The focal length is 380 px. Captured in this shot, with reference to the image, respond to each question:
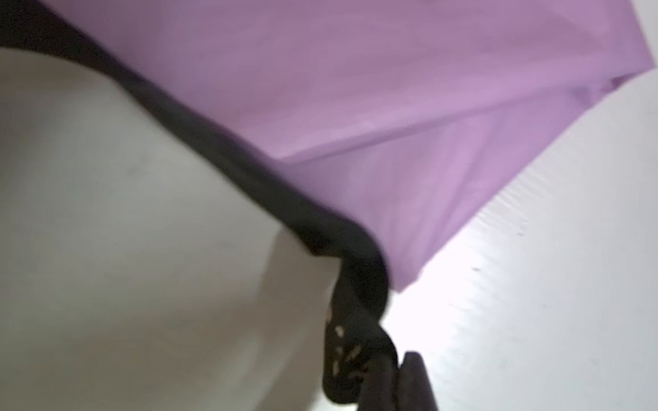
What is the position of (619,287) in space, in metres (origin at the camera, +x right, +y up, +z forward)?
(0.114, -0.031, 0.135)

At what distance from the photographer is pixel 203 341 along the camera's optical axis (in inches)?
4.77

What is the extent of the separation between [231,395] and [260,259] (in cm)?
3.7

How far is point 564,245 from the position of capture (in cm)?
13.1

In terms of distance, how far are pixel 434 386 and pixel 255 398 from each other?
2.21 inches

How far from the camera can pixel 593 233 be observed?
0.132 metres

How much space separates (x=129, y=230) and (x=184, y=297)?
0.074ft

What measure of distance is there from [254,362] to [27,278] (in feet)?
0.198

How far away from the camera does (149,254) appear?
117 millimetres

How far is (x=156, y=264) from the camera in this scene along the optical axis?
0.118m

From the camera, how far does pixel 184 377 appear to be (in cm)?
12.2

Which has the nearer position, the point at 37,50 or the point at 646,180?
the point at 37,50

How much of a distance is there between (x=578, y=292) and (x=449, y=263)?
5.5 centimetres

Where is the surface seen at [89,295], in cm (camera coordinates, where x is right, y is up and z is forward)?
(-6.1, -2.1, 11.7)

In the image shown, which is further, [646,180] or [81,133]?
[646,180]

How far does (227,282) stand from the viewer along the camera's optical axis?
120 millimetres

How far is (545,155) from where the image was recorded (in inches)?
4.91

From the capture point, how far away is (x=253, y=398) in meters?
0.124

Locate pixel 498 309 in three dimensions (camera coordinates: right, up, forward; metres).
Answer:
(0.060, -0.034, 0.130)

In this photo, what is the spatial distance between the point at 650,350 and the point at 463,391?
8.3cm
